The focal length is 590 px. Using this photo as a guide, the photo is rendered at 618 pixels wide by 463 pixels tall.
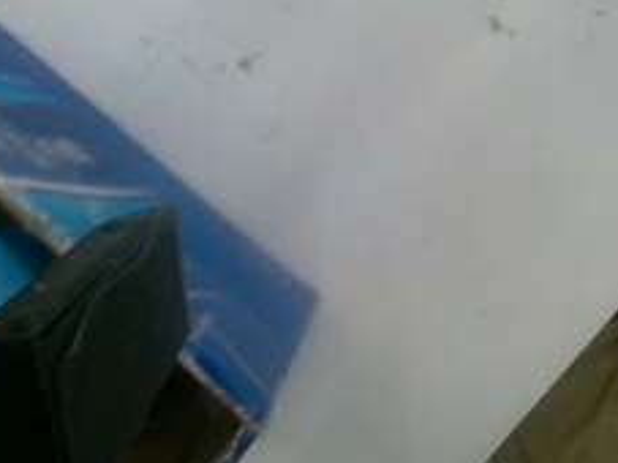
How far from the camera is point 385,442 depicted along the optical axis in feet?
1.159

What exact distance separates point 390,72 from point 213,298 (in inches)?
6.78

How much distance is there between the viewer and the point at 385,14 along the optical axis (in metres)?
0.326

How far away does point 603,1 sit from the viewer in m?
0.315

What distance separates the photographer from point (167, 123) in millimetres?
344

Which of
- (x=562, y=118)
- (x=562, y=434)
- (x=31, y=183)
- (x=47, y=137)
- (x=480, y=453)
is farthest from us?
(x=562, y=434)

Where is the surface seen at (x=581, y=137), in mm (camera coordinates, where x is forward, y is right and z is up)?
(325, 157, 54)

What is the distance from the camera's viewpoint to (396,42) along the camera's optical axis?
1.074ft

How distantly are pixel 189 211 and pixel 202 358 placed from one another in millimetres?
130

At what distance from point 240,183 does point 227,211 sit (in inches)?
0.69

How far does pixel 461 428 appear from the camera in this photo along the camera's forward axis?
0.349 metres

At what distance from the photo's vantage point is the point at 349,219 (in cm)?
34.1

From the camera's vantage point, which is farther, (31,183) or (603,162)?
(603,162)

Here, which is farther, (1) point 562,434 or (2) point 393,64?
(1) point 562,434

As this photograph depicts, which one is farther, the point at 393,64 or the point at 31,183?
the point at 393,64

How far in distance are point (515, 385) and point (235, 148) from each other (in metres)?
0.214

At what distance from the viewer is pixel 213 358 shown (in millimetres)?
192

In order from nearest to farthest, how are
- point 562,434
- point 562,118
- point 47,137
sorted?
point 47,137
point 562,118
point 562,434

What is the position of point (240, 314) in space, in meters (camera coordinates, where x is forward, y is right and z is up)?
(0.240, -0.026, -0.033)

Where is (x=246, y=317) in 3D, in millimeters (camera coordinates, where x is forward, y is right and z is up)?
(244, -24, -34)

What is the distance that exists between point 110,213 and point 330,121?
0.153 m

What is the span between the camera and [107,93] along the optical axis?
345 millimetres

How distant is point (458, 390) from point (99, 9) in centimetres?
30.2
